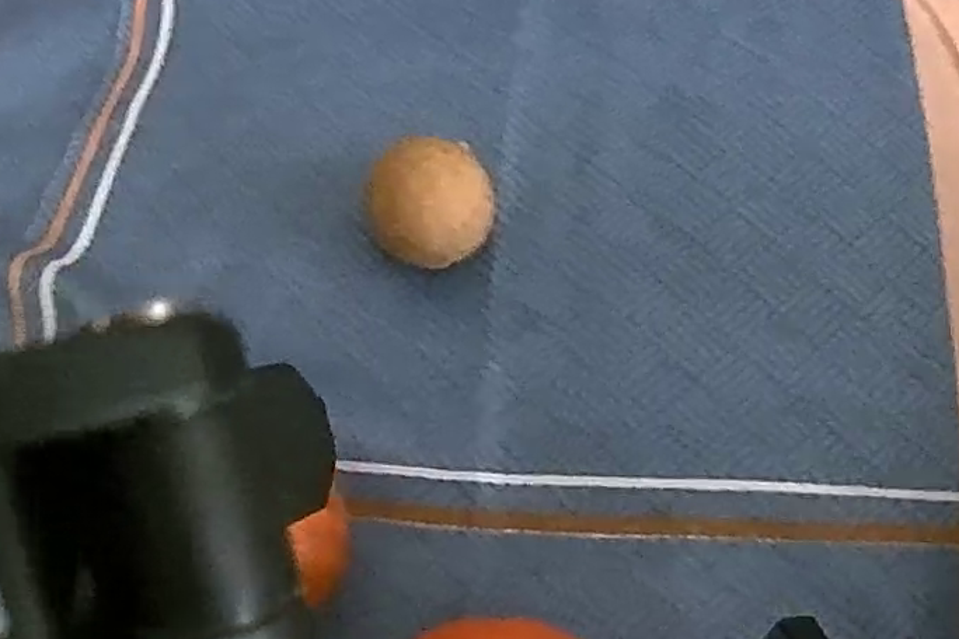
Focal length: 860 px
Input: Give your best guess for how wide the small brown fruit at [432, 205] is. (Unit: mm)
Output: Around 26 mm, I'd say.
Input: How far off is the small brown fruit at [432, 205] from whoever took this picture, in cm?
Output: That's 16.1 cm.
